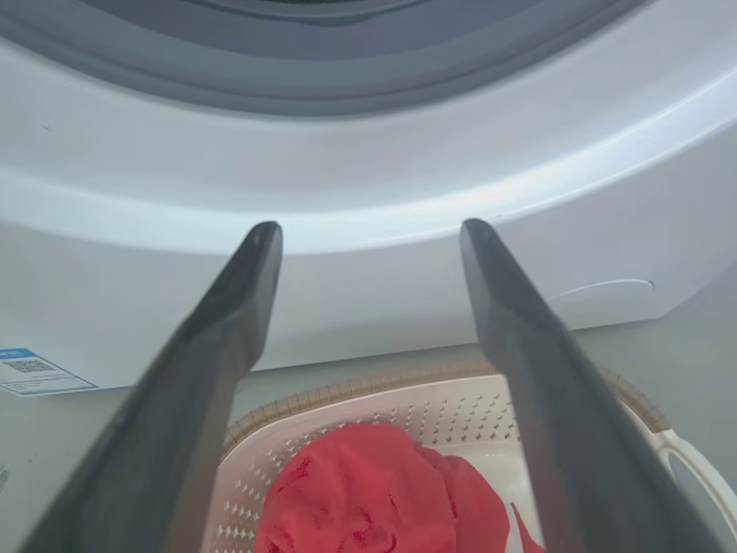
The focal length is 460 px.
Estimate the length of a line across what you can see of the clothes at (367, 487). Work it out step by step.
Physical size: about 15.2 cm
Endpoints: (269, 487), (492, 487)
Apparent size = 492 - 269 = 223 px
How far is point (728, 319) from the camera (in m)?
0.484
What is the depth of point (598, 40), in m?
0.196
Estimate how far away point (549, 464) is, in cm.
6.2
